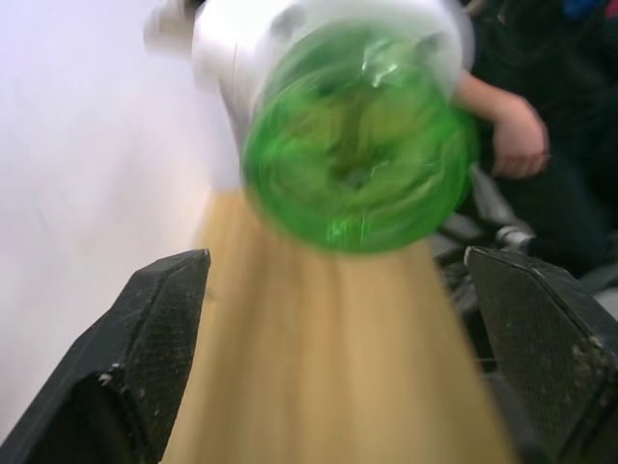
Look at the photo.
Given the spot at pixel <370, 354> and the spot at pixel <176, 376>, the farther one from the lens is the spot at pixel <370, 354>.
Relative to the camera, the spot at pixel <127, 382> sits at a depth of 58 millimeters.
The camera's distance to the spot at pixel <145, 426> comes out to 62 millimeters.
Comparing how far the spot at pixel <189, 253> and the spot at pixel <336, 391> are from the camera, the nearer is the spot at pixel <189, 253>.
